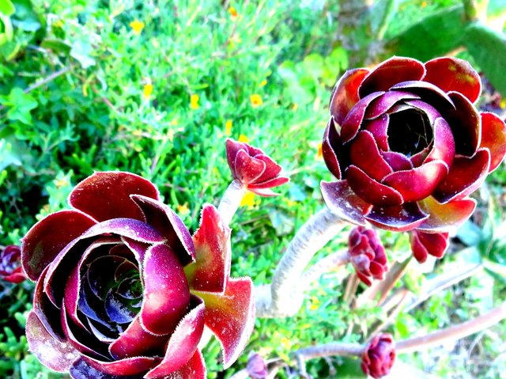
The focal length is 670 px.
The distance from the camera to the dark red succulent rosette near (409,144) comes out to 49.4cm.
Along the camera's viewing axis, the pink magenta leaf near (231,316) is 44.8cm out.
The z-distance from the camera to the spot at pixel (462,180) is 47.2cm.
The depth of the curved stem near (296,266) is 53.5cm.
